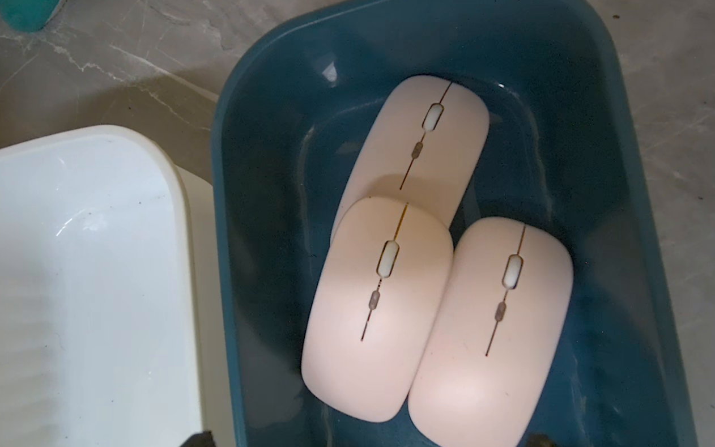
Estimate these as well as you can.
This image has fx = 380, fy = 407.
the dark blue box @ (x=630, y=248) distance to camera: 0.139 meters
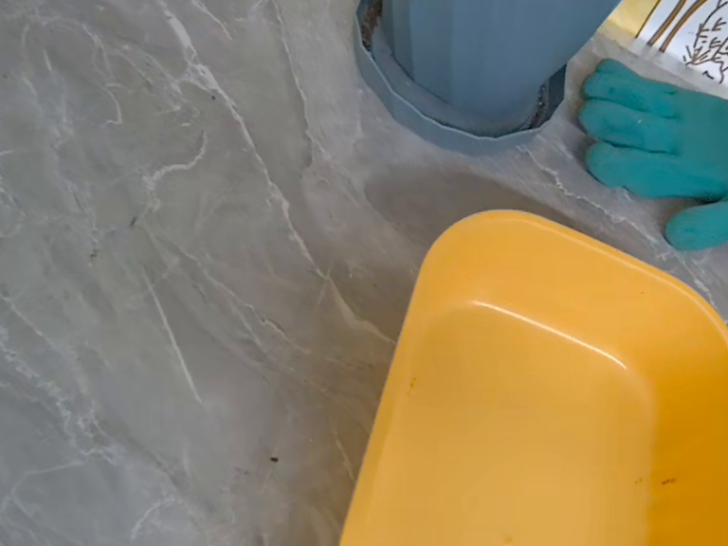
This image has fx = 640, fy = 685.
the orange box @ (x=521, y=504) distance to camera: 0.285 meters
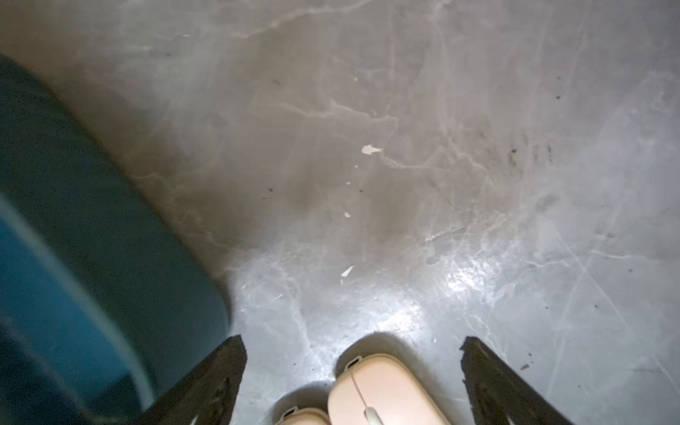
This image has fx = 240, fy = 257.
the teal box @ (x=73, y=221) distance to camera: 0.092 meters
